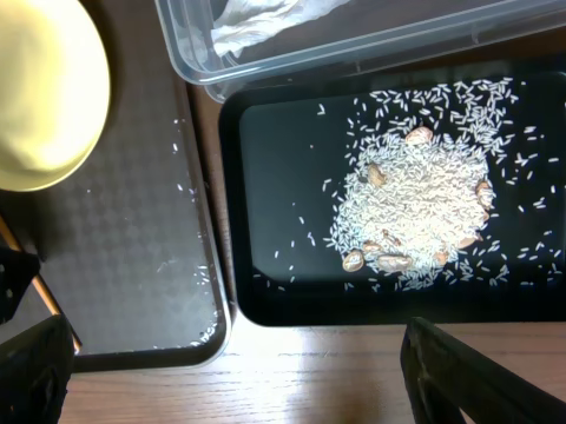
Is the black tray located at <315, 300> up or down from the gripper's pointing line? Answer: down
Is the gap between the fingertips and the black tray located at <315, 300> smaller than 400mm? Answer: yes
